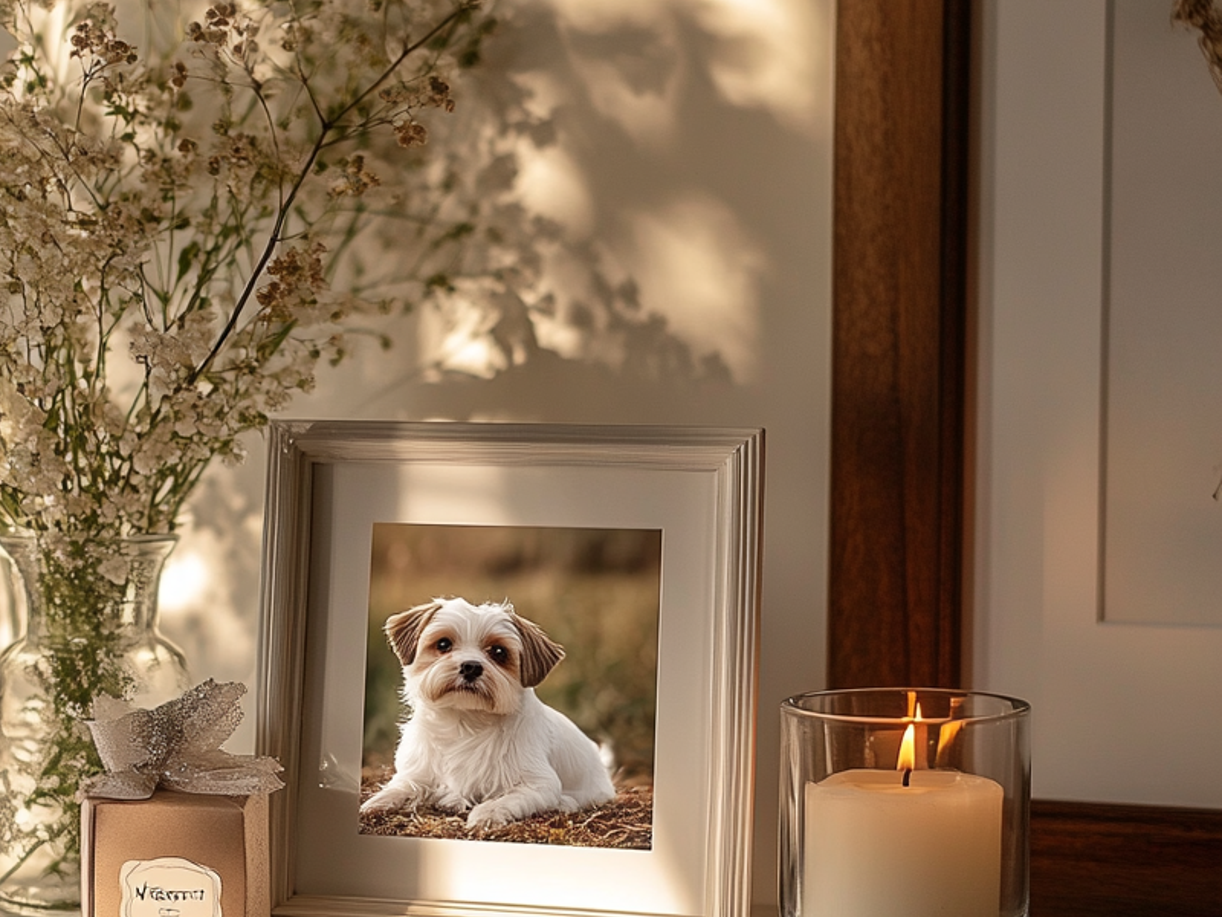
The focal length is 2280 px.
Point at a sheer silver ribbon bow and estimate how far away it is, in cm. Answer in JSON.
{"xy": [179, 749], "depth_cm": 81.8}
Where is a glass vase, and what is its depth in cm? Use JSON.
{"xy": [57, 703], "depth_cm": 87.9}
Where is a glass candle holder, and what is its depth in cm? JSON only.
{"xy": [905, 842], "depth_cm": 78.6}
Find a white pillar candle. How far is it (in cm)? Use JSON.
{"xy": [901, 868], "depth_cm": 78.6}
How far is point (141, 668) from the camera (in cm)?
89.0
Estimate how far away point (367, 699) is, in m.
0.861
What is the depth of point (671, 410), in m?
0.941
